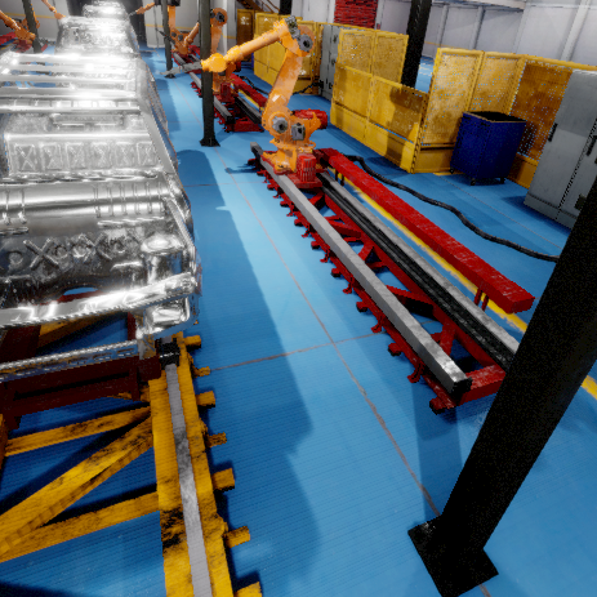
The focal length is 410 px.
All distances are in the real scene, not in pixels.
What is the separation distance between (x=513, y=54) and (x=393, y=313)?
6556 mm

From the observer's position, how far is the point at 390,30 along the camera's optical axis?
32440 mm

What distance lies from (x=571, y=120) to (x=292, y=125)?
14.1 feet

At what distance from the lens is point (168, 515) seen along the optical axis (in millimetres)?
2404

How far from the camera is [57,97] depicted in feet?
10.7

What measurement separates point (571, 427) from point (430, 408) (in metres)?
1.12

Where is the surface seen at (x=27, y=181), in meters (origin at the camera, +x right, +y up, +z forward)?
(-1.98, 0.88, 3.06)

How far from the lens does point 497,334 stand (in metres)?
3.50

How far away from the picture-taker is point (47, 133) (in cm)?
493

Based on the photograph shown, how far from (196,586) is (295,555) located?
60cm

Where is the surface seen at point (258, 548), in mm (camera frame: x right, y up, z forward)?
(-214, -1389, 2503)

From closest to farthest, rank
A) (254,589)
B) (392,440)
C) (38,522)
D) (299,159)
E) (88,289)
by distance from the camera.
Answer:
(254,589)
(38,522)
(392,440)
(88,289)
(299,159)

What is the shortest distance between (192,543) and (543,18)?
101ft

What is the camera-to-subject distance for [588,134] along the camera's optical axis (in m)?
5.66

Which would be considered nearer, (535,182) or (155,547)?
(155,547)

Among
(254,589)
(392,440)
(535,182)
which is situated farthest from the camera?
(535,182)

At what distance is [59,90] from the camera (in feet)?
11.1

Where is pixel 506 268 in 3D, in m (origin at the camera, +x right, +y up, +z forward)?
(2.67, 0.39, 5.15)

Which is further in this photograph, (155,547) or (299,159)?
(299,159)

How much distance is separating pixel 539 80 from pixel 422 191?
3.03 m

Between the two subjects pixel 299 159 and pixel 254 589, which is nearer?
pixel 254 589

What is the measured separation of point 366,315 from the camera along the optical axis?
4.22 metres

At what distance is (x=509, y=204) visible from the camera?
693 centimetres
